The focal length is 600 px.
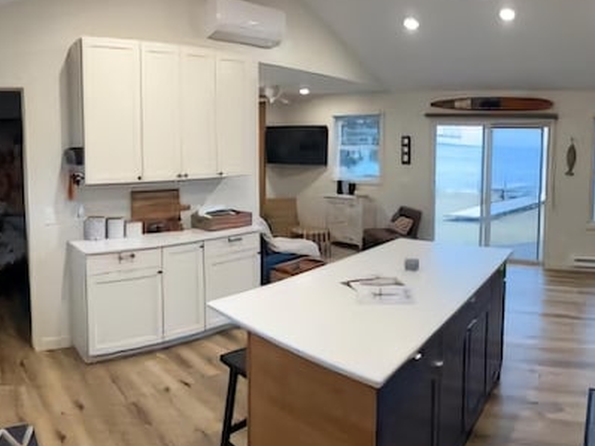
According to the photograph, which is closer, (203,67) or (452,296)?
(452,296)

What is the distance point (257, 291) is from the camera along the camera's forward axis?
2.86 metres

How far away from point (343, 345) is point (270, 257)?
3.70 m

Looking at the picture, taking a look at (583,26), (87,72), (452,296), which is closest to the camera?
(452,296)

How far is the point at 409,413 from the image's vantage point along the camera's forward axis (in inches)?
87.7

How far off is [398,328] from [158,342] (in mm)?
2756

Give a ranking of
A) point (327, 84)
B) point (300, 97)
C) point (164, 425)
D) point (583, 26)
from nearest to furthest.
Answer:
point (164, 425)
point (583, 26)
point (327, 84)
point (300, 97)

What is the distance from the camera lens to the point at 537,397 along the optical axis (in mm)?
3812

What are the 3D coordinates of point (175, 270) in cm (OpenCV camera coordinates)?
(-95, 37, 466)

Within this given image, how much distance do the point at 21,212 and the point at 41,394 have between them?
3.36 metres

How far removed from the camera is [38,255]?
451 cm

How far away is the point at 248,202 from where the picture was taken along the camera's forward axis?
18.8 ft

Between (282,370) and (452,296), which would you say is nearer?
(282,370)

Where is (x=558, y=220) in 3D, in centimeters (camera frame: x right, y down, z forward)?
(336, -4, 772)

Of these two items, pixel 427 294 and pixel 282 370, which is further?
pixel 427 294

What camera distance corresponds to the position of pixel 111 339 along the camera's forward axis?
4.37 metres

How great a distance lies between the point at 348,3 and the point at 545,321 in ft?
12.1

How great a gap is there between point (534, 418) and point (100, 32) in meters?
4.06

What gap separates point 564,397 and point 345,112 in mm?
5996

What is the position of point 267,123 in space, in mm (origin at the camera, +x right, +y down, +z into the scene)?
(-489, -1643, 9897)

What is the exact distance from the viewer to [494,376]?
3.83 metres

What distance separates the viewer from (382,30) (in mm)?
6701

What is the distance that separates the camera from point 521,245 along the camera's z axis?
8.16m
